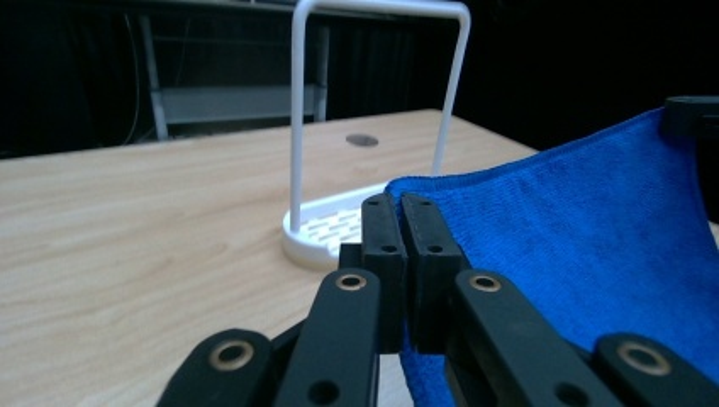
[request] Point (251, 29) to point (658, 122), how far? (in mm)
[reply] around 1949 mm
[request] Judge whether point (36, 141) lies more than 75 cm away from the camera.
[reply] yes
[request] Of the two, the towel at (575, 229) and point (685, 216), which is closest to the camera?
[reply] the towel at (575, 229)
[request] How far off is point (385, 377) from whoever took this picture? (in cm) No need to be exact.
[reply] around 22 cm
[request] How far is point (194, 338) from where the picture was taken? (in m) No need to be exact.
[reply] around 0.23 m
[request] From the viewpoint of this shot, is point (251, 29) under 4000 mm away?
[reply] yes
